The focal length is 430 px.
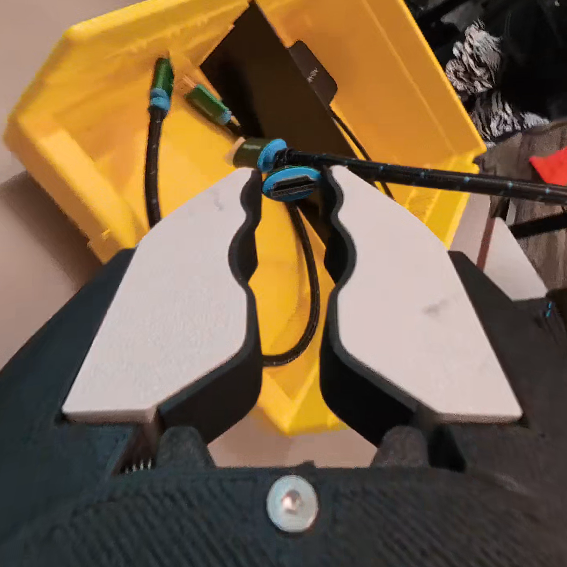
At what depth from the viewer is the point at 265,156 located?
0.15m

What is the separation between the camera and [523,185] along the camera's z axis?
13.2 centimetres

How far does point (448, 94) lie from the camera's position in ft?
1.14

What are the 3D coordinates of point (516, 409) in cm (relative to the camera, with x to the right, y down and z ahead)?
(3.5, 1.7, 6.8)

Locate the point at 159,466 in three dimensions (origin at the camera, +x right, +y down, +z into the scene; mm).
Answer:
(-16, 23, 63)

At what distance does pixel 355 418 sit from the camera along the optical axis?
0.08 m

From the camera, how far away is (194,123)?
29.1 cm

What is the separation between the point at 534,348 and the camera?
0.07 m

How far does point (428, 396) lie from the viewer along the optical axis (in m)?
0.07

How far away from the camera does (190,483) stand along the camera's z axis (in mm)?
57

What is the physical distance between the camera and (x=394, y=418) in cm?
7.2

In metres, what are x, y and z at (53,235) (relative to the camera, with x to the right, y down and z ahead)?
(-0.121, -0.028, 0.229)
